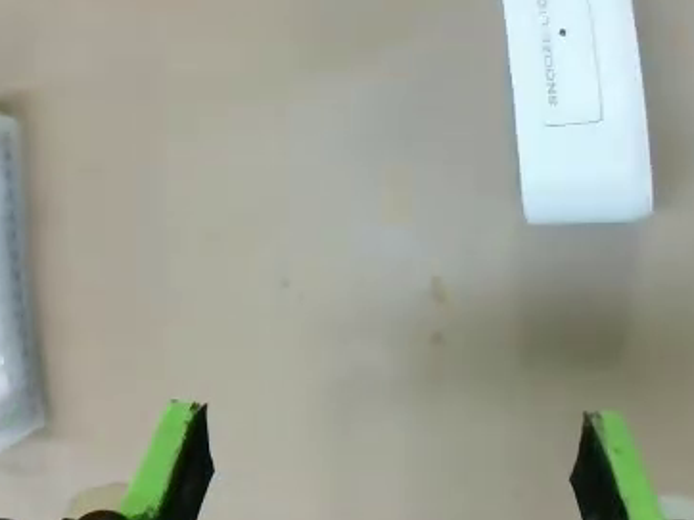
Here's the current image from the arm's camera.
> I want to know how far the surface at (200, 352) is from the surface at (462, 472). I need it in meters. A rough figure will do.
0.15m.
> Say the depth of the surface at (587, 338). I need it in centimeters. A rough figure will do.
30cm.
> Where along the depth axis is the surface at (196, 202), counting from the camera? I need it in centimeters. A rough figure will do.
35cm.
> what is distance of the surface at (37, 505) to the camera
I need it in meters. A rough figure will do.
0.41m.
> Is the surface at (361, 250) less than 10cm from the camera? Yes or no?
No.
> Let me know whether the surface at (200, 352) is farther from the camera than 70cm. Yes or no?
No.
